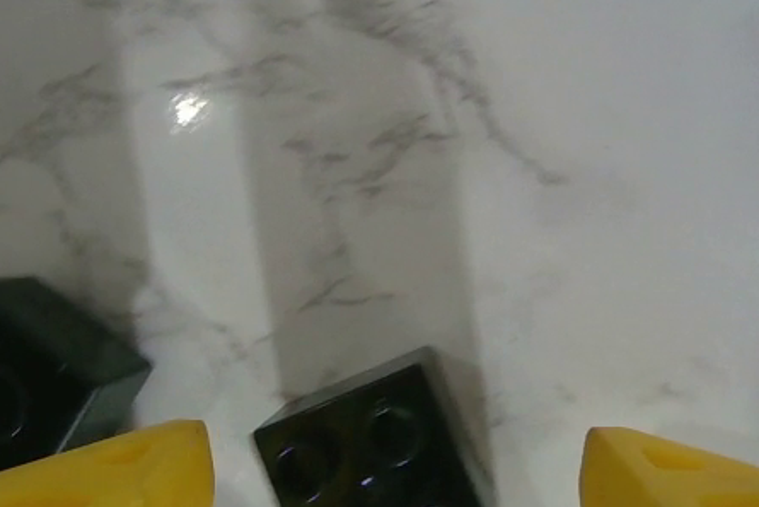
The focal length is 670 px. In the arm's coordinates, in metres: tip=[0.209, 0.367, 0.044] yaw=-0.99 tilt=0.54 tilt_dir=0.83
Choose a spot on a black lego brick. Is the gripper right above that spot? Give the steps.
Black lego brick: at (377, 477)
Going straight down, the gripper lands at: (406, 444)
Gap right in the picture ≈ -0.004 m
Gap up in the picture ≈ -0.004 m
Picture right, in the arm's axes = (cos(yaw), sin(yaw)) = (cos(-0.99), sin(-0.99)) = (0.549, -0.836)
Picture up, in the arm's axes = (-sin(yaw), cos(yaw)) = (0.836, 0.549)
Move = gap right × picture right + gap up × picture up = -0.004 × (0.549, -0.836) + (-0.004) × (0.836, 0.549) = (-0.006, 0.001) m
Goal = tip + move = (0.209, 0.367) + (-0.006, 0.001) = (0.203, 0.368) m
Length of the move = √((-0.006)² + 0.001²) = 0.006 m
Lined up (within 0.02 m)? 0.006 < 0.02, so yes
